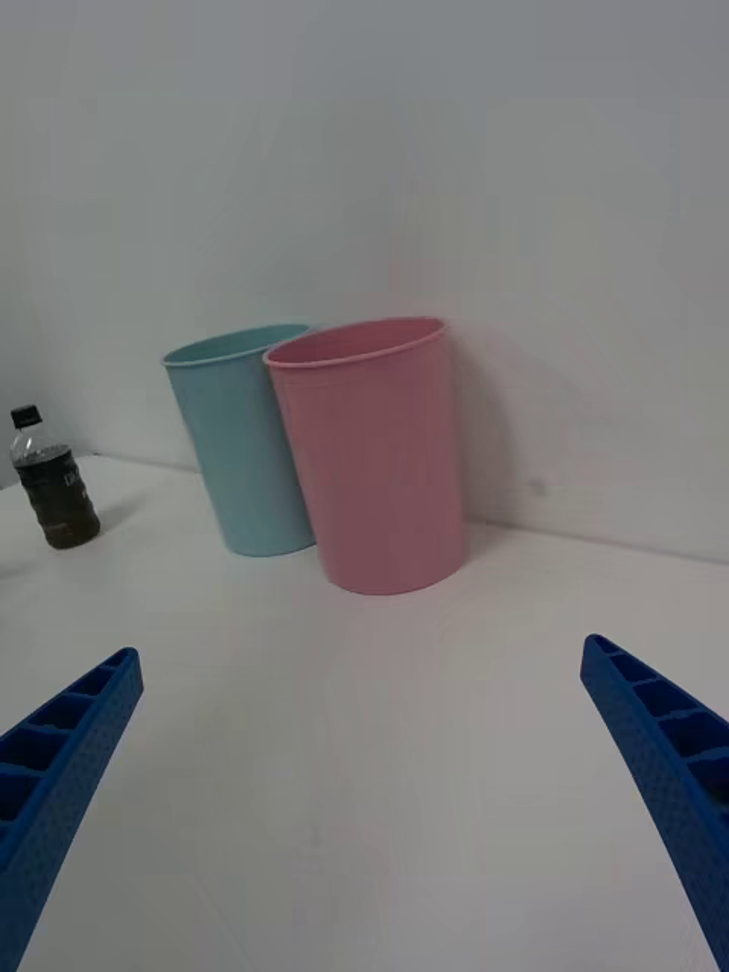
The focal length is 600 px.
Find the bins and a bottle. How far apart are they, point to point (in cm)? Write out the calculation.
Bins: pixel (234, 442), depth ≈ 58.8 cm
Bottle: pixel (46, 474), depth ≈ 74.0 cm
Gap across the image ≈ 26.9 cm
Depth gap = 74.0 − 58.8 = 15.2 cm
Straight-line distance = √(gap across the image² + depth gap²) = √(26.9² + 15.2²) = 30.9 cm
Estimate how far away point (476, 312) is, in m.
0.54
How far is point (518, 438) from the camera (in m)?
0.57
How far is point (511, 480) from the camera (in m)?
0.60
